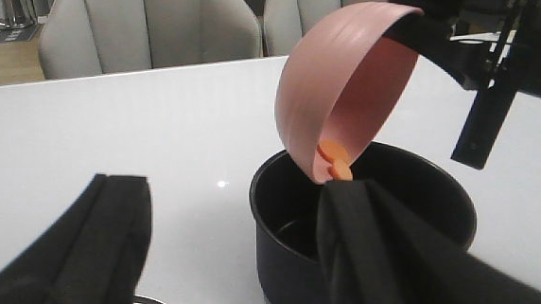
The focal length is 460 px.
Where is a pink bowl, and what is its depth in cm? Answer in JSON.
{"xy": [344, 77], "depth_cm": 26.4}
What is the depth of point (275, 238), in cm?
32.6
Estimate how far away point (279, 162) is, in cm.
41.6
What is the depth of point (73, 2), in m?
0.978
